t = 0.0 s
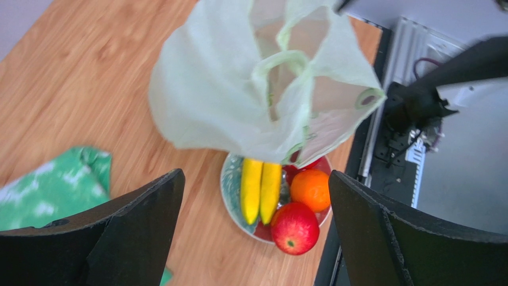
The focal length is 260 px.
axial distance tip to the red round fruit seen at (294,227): 7.3 centimeters.
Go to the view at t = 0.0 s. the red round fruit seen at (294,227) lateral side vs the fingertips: Right.
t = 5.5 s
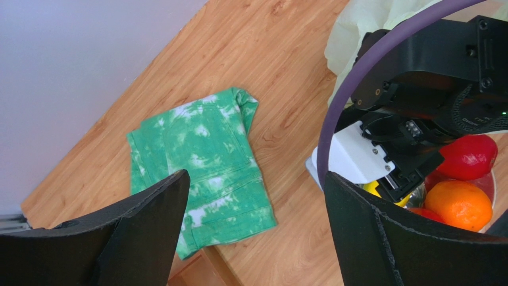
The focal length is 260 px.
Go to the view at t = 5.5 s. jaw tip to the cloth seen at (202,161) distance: 35.8 centimeters.
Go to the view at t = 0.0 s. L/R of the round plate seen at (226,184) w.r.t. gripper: Left.
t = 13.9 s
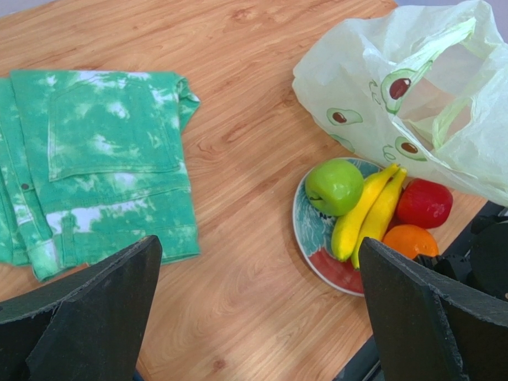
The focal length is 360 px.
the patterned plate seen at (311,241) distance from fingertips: 37.5 centimeters.
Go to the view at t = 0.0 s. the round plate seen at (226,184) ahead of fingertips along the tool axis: 16.1 centimeters.
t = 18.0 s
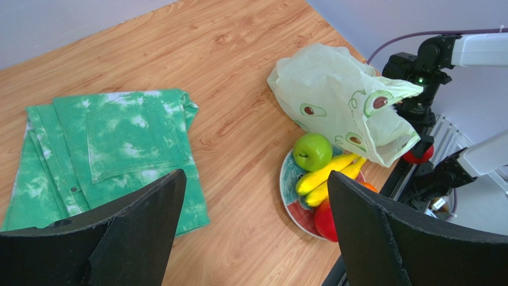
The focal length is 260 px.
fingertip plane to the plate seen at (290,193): 18.7 centimeters.
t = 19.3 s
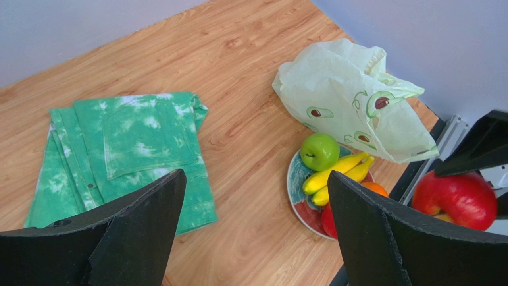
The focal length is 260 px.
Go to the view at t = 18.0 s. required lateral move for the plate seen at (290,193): Right.
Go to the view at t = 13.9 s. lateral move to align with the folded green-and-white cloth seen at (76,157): 23.5 centimeters left.
